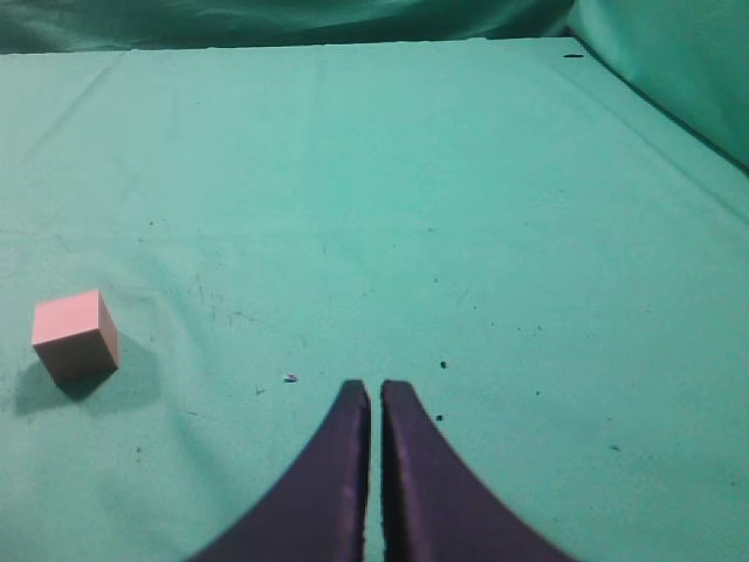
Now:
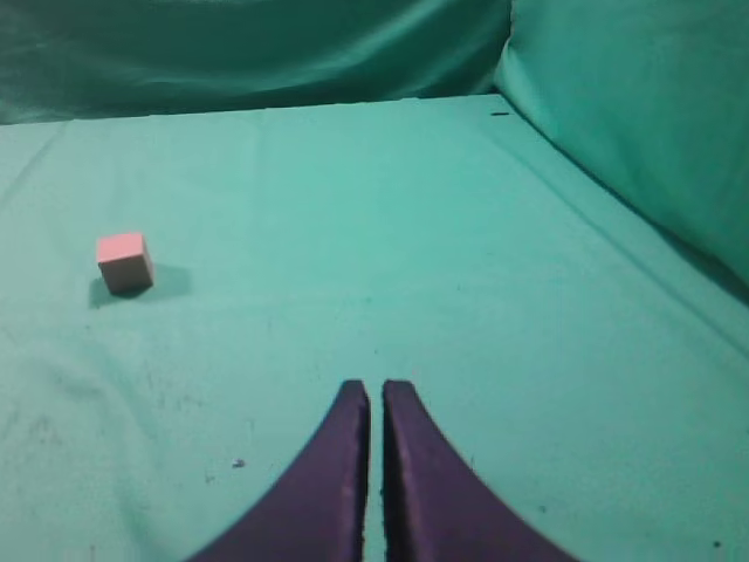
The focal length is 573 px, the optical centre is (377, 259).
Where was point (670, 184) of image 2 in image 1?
out of view
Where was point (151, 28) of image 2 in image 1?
out of view
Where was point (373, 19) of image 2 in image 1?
out of view
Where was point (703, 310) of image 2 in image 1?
out of view
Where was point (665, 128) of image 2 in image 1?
out of view
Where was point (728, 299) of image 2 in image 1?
out of view
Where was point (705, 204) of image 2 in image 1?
out of view
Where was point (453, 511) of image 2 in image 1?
on the gripper
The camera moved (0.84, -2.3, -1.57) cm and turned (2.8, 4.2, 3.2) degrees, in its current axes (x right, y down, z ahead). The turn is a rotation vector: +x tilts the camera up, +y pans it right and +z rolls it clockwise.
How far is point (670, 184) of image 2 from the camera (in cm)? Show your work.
Match in image 1: out of view, so can't triangulate
Estimated depth ≈ 35.1 cm
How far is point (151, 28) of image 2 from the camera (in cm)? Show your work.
Match in image 1: out of view, so can't triangulate
Estimated depth ≈ 50.5 cm
